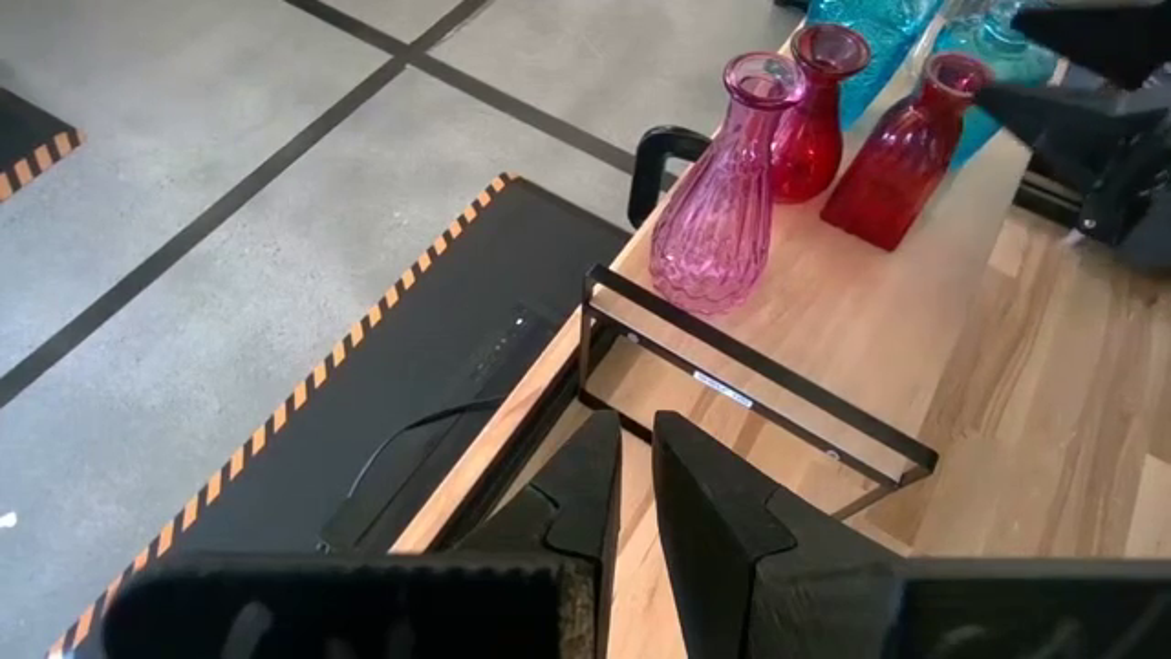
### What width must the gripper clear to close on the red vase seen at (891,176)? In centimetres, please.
It's about 4.6cm across.

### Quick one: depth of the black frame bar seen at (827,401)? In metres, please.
It's 0.296m away.

